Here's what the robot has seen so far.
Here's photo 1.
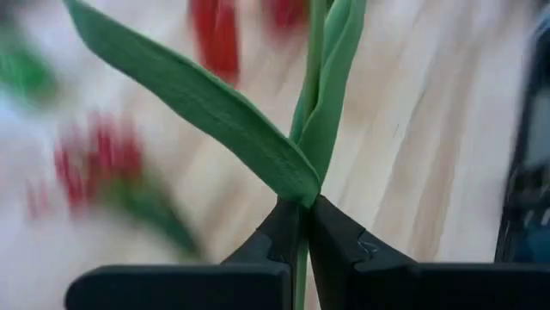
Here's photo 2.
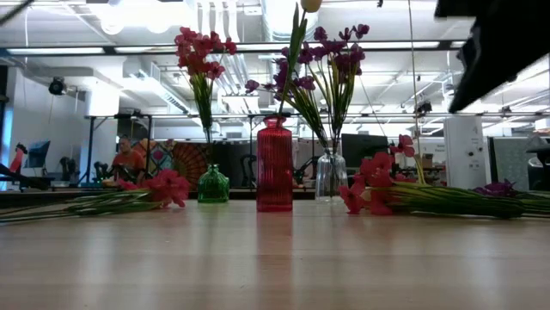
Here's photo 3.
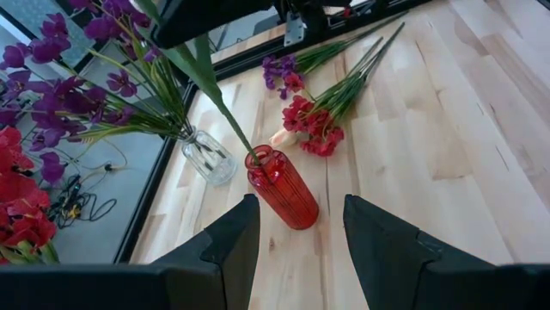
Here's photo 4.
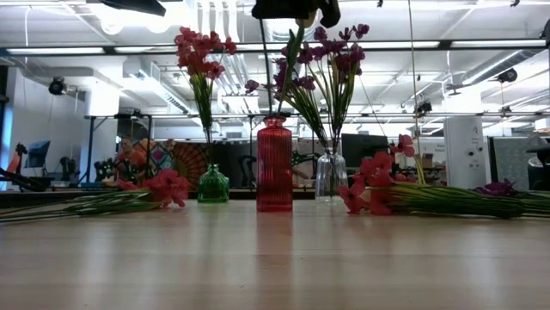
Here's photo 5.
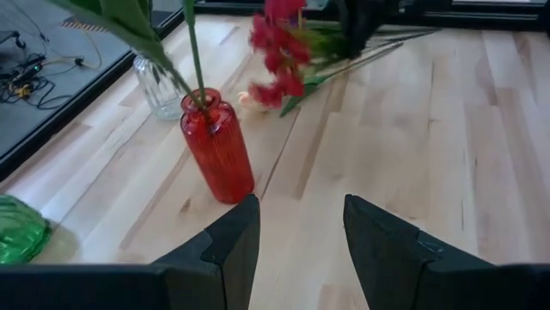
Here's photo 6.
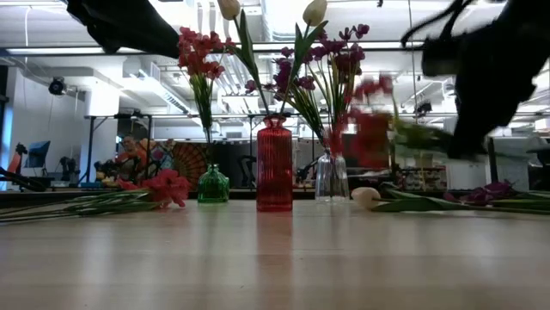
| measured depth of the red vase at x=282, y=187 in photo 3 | 0.31 m. |
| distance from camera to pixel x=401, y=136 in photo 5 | 0.36 m. |
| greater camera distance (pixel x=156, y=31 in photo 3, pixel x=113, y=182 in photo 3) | Pixel x=113, y=182 in photo 3. |
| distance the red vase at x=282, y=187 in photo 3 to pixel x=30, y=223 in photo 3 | 0.21 m. |
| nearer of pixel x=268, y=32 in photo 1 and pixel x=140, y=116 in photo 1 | Pixel x=140, y=116 in photo 1. |
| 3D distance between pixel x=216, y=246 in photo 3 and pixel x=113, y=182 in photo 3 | 2.67 m. |
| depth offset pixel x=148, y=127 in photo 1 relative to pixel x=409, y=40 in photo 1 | -0.09 m. |
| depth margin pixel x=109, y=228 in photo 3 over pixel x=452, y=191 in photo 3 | 1.68 m. |
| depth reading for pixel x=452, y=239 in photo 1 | 0.32 m. |
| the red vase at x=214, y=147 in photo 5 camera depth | 0.26 m. |
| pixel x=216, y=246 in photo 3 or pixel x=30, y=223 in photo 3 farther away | Pixel x=30, y=223 in photo 3. |
